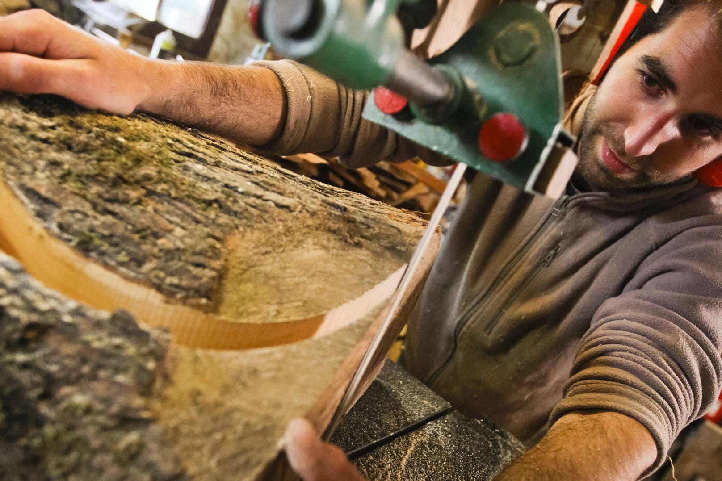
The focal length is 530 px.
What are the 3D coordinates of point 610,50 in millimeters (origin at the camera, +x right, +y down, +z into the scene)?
(466, -351, 1029)

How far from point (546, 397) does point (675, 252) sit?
2.46 feet

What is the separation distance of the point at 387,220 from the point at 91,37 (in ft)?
2.58

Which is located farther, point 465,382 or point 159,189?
point 465,382

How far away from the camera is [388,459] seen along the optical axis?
49.1 inches

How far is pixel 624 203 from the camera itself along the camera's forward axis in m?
1.85

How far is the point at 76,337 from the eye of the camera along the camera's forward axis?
0.63 meters

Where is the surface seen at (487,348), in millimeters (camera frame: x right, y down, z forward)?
(483, 417, 2009)

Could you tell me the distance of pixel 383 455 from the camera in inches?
49.4

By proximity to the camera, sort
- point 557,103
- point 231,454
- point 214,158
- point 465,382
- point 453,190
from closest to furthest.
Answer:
point 231,454 < point 557,103 < point 453,190 < point 214,158 < point 465,382

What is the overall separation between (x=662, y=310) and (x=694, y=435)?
9.52ft

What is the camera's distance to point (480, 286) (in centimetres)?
210

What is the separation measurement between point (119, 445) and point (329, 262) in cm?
54

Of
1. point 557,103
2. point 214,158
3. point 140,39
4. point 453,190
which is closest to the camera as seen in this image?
point 557,103

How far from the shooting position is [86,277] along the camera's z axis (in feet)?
2.46

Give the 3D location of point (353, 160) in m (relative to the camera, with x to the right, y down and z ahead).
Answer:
(-0.03, -0.31, 2.13)

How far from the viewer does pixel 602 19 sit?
95cm

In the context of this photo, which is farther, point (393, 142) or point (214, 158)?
point (393, 142)

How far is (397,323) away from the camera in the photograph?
4.13 feet

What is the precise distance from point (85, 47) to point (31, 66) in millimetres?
165

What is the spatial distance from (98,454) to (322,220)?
73 cm

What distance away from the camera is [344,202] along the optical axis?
4.55 feet
